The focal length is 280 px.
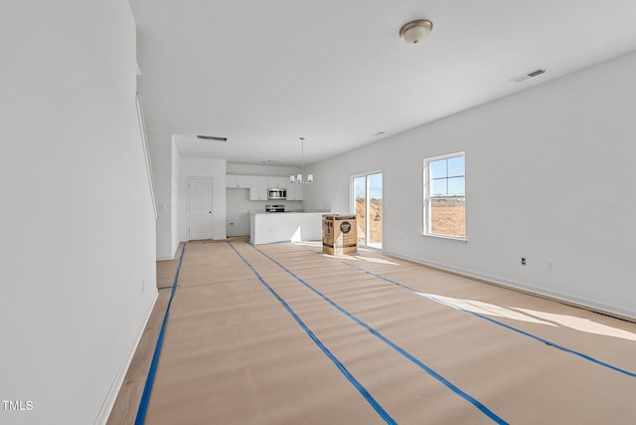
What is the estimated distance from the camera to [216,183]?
8.80 meters

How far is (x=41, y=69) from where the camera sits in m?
0.95

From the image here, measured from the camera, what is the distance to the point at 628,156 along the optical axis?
112 inches

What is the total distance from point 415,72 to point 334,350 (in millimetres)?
3073

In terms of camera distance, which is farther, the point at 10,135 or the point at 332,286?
the point at 332,286

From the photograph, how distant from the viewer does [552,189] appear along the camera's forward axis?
3.47m

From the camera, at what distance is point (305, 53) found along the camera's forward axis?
2.85 meters

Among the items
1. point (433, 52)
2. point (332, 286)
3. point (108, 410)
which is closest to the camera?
point (108, 410)

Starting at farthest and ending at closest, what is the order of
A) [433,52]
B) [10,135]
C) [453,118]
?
[453,118], [433,52], [10,135]

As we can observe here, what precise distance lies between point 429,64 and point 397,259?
3826 millimetres

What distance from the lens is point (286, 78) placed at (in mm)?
3406

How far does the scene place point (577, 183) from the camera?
3.23 meters

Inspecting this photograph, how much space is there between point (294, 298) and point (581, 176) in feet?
11.8

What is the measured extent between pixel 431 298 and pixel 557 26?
2.89 meters

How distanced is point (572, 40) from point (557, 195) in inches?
67.4

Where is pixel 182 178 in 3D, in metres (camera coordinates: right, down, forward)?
(-4.10, -1.02, 8.42)

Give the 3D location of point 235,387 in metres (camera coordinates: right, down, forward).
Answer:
(-0.51, 1.08, 1.73)

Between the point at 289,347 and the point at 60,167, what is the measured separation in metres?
1.84

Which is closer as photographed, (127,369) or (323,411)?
(323,411)

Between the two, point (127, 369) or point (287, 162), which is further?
point (287, 162)

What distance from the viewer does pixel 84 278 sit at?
1269mm

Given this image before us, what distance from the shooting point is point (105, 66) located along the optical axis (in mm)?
1616

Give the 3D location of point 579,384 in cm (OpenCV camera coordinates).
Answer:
(166, 109, 176)
